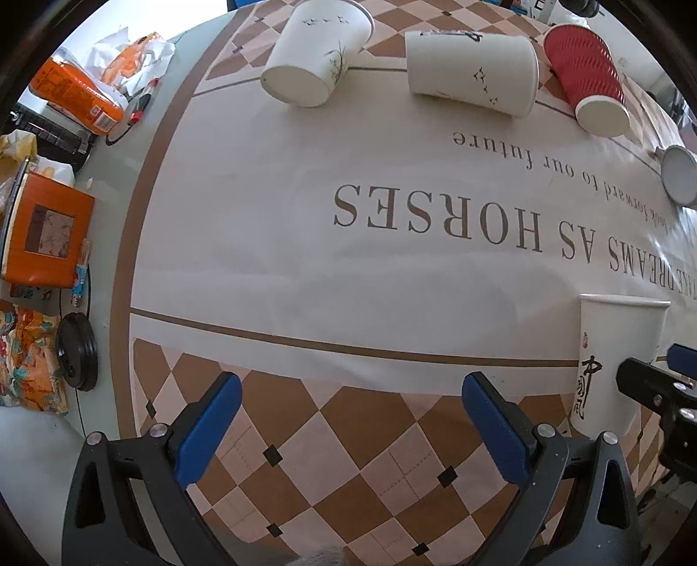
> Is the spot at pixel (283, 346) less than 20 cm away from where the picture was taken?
yes
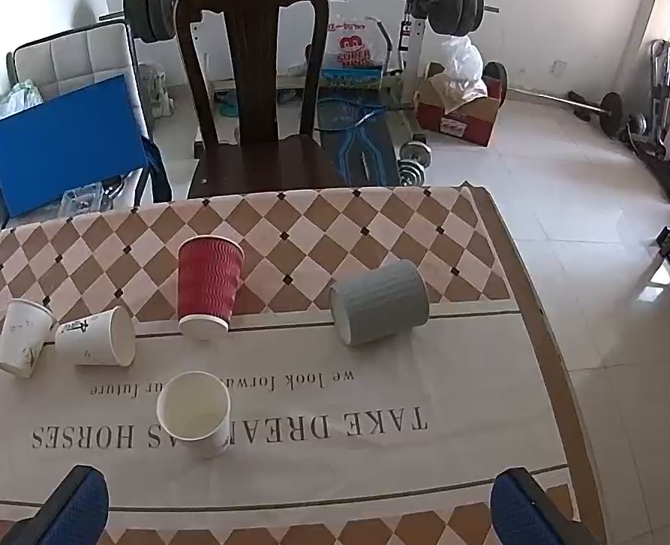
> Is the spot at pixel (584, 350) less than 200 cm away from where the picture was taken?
yes
